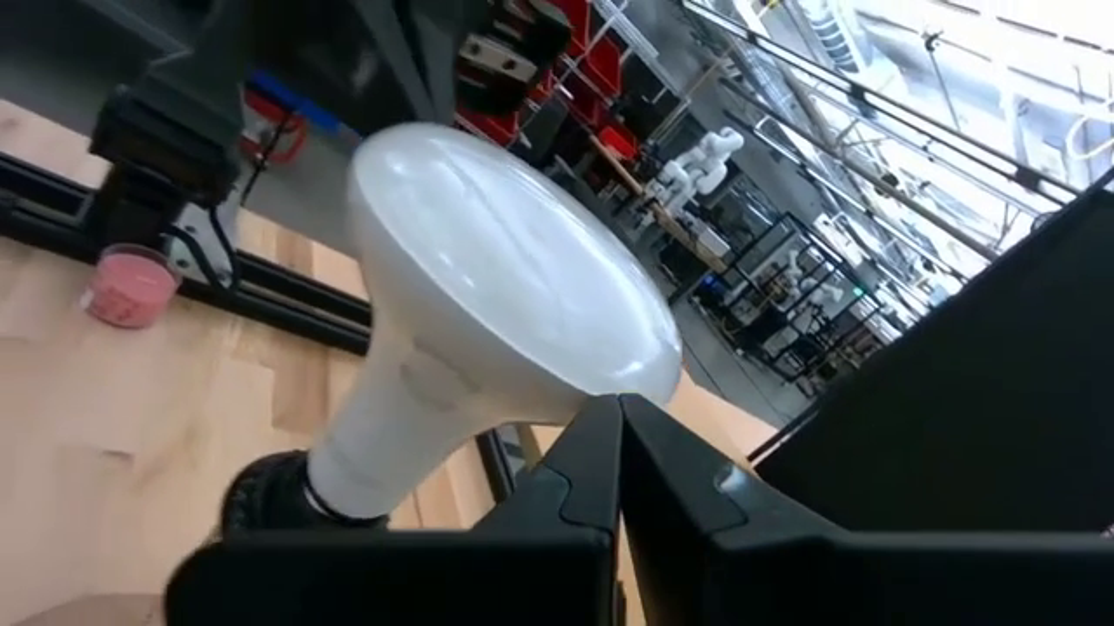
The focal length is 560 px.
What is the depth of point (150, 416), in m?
0.378
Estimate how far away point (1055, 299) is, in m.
0.951
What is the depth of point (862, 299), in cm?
496.7
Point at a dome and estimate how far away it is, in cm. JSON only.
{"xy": [601, 379], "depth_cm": 11.9}
